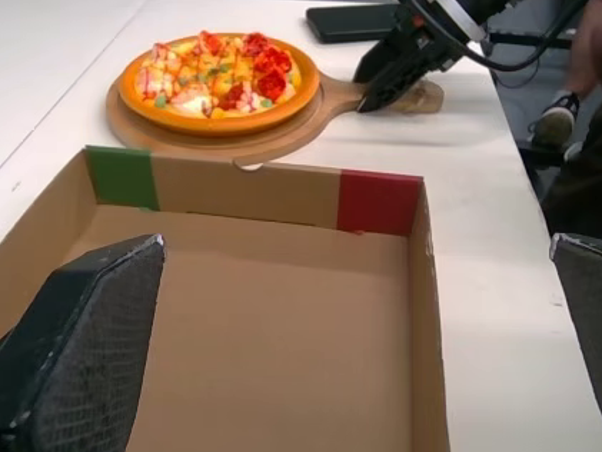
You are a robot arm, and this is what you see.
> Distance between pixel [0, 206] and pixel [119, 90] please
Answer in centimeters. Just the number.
13.5
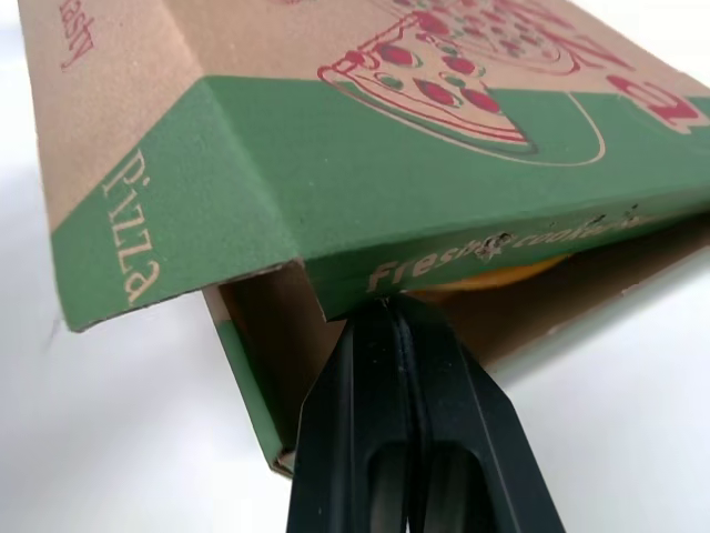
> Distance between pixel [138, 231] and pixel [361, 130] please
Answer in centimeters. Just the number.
4.1
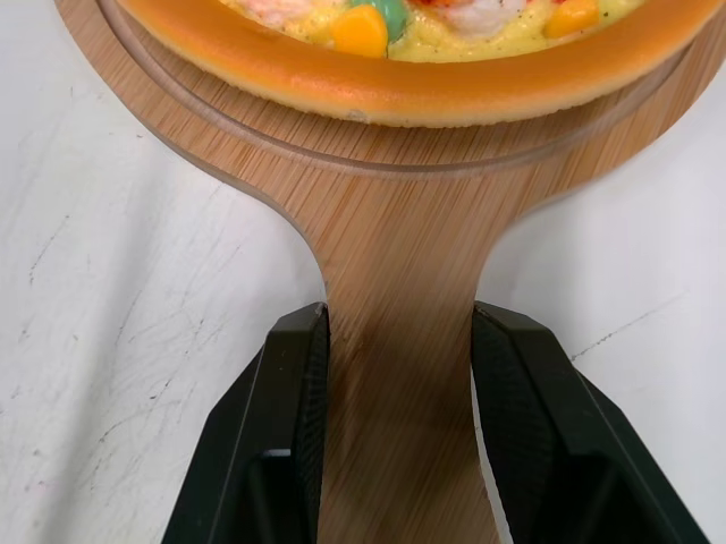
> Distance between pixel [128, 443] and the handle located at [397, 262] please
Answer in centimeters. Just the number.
7.1
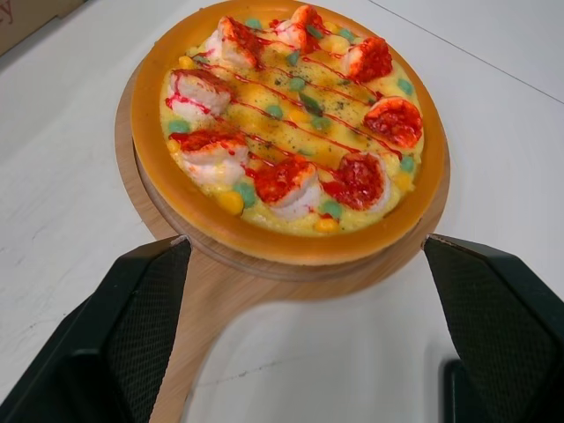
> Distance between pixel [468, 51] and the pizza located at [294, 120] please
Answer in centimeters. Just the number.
16.3
